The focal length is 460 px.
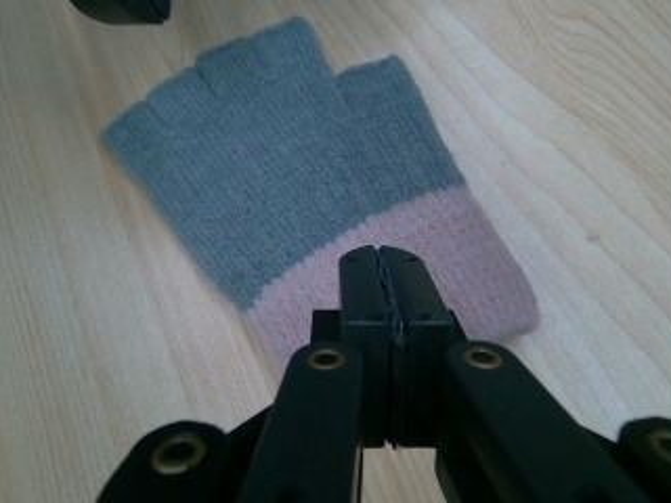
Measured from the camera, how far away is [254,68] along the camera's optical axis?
185 mm

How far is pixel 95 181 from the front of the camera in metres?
0.18

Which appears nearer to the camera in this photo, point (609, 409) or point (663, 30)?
point (609, 409)

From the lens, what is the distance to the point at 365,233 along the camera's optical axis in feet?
0.52

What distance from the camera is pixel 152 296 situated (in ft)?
0.54

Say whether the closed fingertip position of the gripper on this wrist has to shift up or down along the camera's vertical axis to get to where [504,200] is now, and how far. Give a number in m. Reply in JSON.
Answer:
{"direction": "up", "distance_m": 0.025}

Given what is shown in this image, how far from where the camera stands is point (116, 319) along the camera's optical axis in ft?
0.53

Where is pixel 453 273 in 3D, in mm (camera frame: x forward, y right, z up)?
(148, 39, -7)

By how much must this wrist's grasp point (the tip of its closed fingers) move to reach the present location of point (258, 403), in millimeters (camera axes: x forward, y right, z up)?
(38, -35, -44)

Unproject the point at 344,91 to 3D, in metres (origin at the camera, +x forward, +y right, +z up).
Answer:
(0.178, 0.004, 0.063)

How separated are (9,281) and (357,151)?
0.452 ft

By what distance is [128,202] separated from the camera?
0.17 metres

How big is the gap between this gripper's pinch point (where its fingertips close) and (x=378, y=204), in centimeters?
5.5

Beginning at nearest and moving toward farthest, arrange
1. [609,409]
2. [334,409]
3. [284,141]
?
[334,409] < [609,409] < [284,141]

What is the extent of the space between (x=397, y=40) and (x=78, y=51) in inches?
5.38

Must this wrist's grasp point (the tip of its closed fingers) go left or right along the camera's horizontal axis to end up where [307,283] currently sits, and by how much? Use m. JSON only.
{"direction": "left", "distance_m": 0.019}

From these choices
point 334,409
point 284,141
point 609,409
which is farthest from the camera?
point 284,141

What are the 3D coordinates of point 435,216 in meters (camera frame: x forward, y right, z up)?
(0.159, 0.035, 0.012)

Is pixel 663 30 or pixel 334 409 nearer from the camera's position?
pixel 334 409

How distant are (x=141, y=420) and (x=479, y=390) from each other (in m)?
0.13

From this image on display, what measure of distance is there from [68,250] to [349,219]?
0.11m

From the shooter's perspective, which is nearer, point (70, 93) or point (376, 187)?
point (376, 187)

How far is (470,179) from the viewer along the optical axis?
16.8 centimetres

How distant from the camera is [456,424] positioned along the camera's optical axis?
0.226ft

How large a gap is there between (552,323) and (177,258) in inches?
5.24

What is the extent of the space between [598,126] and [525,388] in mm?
147

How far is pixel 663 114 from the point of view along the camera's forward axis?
170 millimetres
